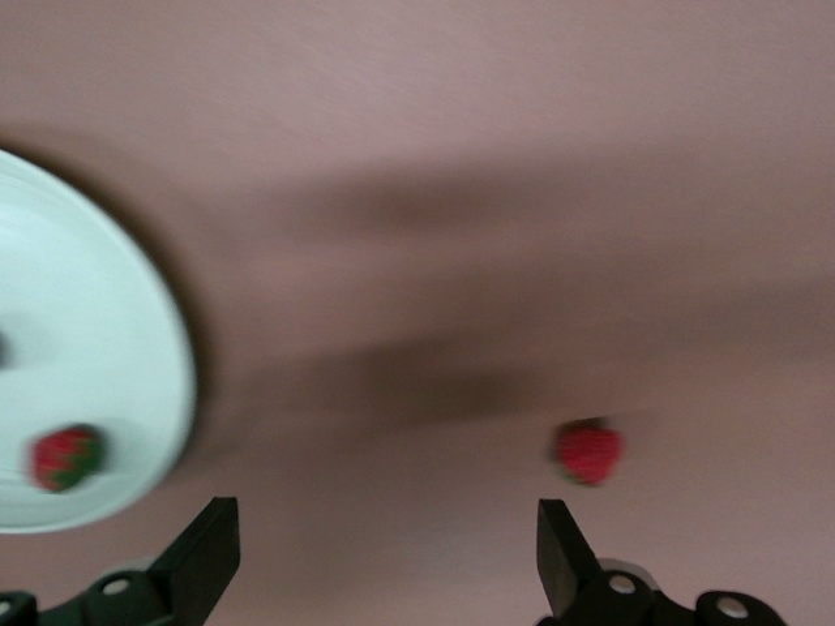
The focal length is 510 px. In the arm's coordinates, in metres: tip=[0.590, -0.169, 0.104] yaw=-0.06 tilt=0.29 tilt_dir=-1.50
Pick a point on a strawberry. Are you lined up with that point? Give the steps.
Strawberry: at (68, 455)
Where the gripper would land: (393, 359)
Offset right in the picture: about -0.162 m
Offset up in the picture: about -0.034 m
Picture right, in the arm's axes = (cos(yaw), sin(yaw)) = (cos(-0.06), sin(-0.06)) = (0.998, -0.060)
Picture up, in the arm's axes = (-sin(yaw), cos(yaw)) = (0.060, 0.998)
Move = offset right * picture right + offset up * picture up = -0.162 * (0.998, -0.060) + (-0.034) * (0.060, 0.998) = (-0.164, -0.024) m
Target = tip + move = (0.590, -0.169) + (-0.164, -0.024) = (0.426, -0.193) m
Distance to move = sqrt((-0.164)^2 + (-0.024)^2) = 0.166 m
Lined up (within 0.02 m)? 0.166 >= 0.02, so no
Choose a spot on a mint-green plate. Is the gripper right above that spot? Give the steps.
Mint-green plate: at (94, 339)
Where the gripper would land: (393, 359)
Offset right in the picture: about -0.147 m
Offset up in the picture: about 0.019 m
Picture right, in the arm's axes = (cos(yaw), sin(yaw)) = (cos(-0.06), sin(-0.06)) = (0.998, -0.060)
Picture up, in the arm's axes = (-sin(yaw), cos(yaw)) = (0.060, 0.998)
Move = offset right * picture right + offset up * picture up = -0.147 * (0.998, -0.060) + 0.019 * (0.060, 0.998) = (-0.146, 0.028) m
Target = tip + move = (0.590, -0.169) + (-0.146, 0.028) = (0.444, -0.141) m
Distance to move = sqrt((-0.146)^2 + 0.028^2) = 0.149 m
Lined up (within 0.02 m)? 0.149 >= 0.02, so no
